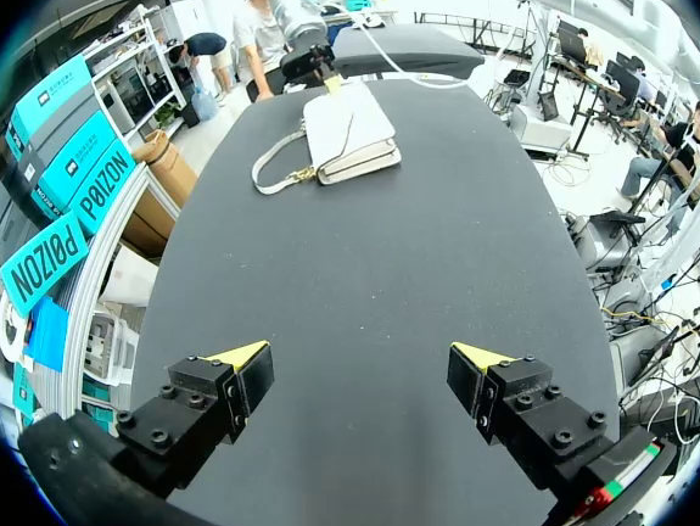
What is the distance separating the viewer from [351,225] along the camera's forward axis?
0.350 metres

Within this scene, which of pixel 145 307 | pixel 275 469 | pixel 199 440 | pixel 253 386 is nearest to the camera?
pixel 199 440

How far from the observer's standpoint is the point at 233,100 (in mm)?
2850

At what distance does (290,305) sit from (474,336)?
216 millimetres

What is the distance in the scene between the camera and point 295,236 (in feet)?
1.163

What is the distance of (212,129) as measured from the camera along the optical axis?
2.432m

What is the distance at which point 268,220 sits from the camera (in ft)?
1.244

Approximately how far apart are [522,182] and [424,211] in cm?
20.0

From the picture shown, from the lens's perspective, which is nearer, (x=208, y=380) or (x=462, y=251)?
(x=208, y=380)

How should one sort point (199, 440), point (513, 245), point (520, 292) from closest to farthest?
point (199, 440)
point (520, 292)
point (513, 245)

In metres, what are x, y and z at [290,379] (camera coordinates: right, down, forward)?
(-0.066, 0.127, 0.257)

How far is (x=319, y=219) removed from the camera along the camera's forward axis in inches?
14.33

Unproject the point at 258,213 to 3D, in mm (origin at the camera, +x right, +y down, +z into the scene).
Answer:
(-147, -79, 392)

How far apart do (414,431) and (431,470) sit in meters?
0.050

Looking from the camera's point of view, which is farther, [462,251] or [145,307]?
[145,307]

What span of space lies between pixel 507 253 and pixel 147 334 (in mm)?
547

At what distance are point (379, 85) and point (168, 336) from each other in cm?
75.5

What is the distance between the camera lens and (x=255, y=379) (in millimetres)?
95

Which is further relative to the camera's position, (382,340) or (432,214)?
(432,214)

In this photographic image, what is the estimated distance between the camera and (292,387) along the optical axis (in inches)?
9.92

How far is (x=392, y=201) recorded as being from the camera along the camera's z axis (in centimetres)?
36.2

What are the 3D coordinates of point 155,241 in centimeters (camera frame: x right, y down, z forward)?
(-114.8, -11.8, 119.6)

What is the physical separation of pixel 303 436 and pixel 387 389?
0.340 ft
